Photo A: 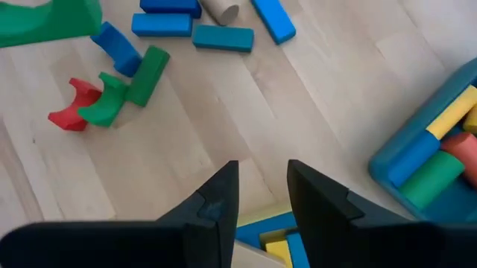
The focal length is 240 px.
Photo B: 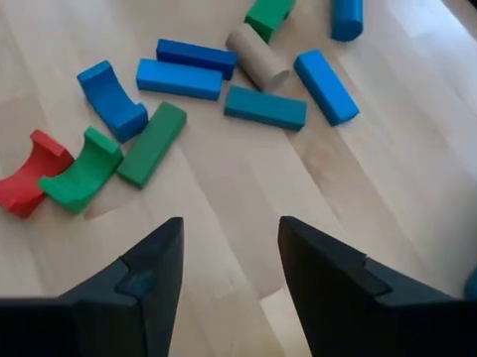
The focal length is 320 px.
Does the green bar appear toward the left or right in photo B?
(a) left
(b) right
(a)
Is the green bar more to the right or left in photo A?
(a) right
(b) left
(a)
